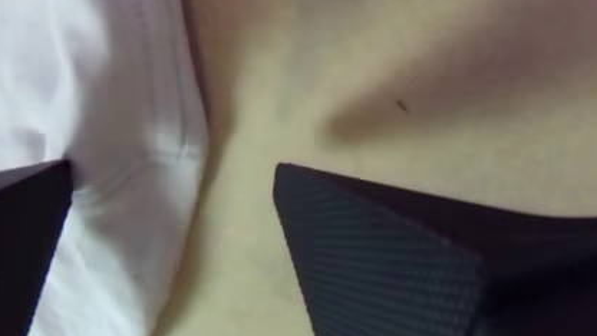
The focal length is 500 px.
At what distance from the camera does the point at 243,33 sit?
0.11 meters

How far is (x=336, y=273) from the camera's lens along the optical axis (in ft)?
0.28

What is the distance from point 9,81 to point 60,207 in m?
0.06

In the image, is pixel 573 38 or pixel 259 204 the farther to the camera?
pixel 259 204

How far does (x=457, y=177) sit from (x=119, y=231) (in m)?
0.09

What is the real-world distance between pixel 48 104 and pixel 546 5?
0.14m

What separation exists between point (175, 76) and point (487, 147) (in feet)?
0.25

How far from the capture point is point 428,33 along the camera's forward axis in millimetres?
103

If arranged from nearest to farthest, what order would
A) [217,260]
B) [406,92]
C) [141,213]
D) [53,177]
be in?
[53,177]
[406,92]
[141,213]
[217,260]

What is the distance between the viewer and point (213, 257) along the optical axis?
158 millimetres

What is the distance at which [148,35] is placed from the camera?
96 mm

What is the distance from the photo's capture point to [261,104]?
4.74 inches

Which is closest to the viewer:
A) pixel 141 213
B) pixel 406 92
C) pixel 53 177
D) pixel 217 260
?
pixel 53 177

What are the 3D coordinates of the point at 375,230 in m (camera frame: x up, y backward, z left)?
(-0.009, -0.071, -0.011)

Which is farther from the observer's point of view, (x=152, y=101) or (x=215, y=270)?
(x=215, y=270)

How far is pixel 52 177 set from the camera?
88mm

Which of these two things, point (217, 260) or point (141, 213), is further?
point (217, 260)

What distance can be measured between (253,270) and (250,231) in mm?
18

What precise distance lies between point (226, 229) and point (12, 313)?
0.260ft

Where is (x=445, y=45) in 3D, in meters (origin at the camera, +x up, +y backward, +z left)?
(0.025, -0.104, -0.033)

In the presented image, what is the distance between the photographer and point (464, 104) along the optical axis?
11.1 cm

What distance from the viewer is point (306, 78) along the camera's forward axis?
114 mm

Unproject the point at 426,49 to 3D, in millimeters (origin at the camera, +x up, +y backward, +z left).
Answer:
(25, -105, -29)
